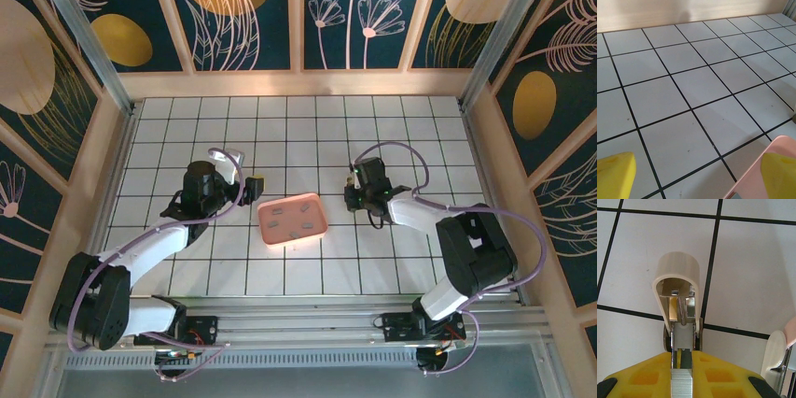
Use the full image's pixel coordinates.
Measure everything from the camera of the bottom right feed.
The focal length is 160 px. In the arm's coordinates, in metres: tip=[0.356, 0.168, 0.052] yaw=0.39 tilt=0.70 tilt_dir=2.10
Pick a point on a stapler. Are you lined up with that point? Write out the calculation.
Stapler: at (678, 292)
Going straight down, the gripper lands at: (684, 357)
Offset right in the image ≈ 0.002 m
Offset up in the image ≈ 0.034 m
Image right, in the arm's axes = (cos(yaw), sin(yaw)) = (cos(0.39), sin(0.39)) = (0.925, 0.380)
Image up, in the arm's axes = (-sin(yaw), cos(yaw)) = (-0.380, 0.925)
Move = offset right × image right + offset up × image up = 0.002 × (0.925, 0.380) + 0.034 × (-0.380, 0.925) = (-0.011, 0.032) m
Goal = tip + move = (0.356, 0.168) + (-0.011, 0.032) = (0.345, 0.200) m
Distance to move = √((-0.011)² + 0.032²) = 0.034 m
Lined up (within 0.02 m)? 0.034 ≥ 0.02, so no
